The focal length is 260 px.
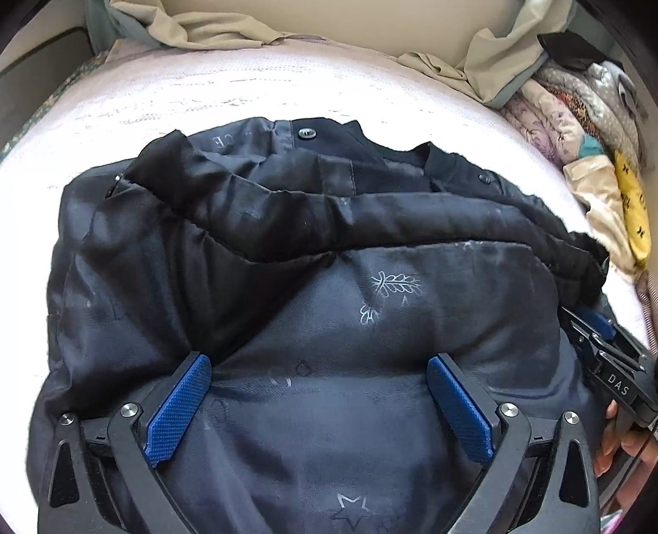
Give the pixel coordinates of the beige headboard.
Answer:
(325, 20)

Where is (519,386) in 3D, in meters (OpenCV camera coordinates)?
(0.107, 0.064, 0.105)

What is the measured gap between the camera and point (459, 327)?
0.376ft

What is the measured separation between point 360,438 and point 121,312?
0.12 m

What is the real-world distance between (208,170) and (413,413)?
0.16 metres

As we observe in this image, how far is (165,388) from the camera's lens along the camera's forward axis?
72 mm

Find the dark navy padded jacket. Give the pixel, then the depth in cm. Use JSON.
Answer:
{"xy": [308, 299], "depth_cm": 11.4}

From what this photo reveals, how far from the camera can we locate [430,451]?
84mm

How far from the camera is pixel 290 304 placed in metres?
0.11

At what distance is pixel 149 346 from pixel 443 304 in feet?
0.46

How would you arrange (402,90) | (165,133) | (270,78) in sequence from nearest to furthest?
(165,133), (270,78), (402,90)

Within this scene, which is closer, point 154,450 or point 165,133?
point 154,450

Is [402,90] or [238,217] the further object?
[402,90]

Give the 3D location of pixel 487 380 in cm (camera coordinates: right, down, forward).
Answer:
(8.4, 5.7, 10.8)

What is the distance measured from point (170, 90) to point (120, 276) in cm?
35.4

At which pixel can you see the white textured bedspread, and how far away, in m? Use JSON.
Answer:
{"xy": [198, 100], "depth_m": 0.262}

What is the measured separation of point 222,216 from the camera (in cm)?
11.8

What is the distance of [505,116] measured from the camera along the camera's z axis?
0.59 metres

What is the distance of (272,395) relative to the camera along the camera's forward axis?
97mm

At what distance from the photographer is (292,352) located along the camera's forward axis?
0.345 feet
